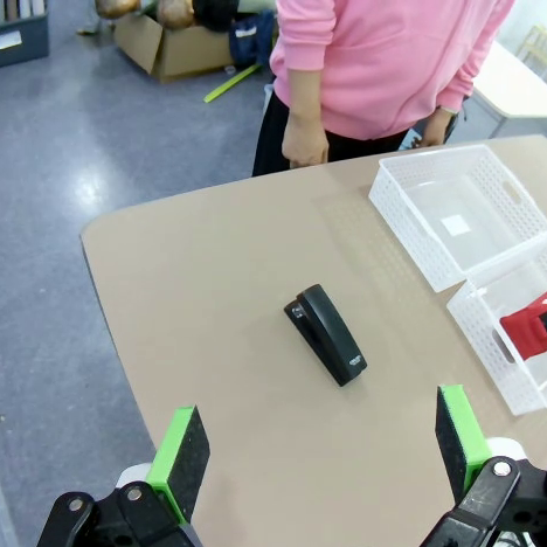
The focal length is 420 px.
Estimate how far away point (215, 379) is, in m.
0.456
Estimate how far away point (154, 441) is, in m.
0.403
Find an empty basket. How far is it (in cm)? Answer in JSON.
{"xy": [409, 228], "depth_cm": 59.7}
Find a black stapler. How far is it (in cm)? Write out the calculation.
Pixel: (324, 334)
Edges: (299, 293), (358, 375)
Apparent span = √((358 - 299)² + (375 - 293)²) = 101 px
Physical span ≈ 11.4 cm
Distance from the camera = focal length × physical span / apparent span = 420 × 11.4 / 101 = 47.4 cm
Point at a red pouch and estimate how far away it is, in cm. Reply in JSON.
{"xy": [546, 317], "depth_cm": 50.8}
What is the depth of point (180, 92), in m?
2.072
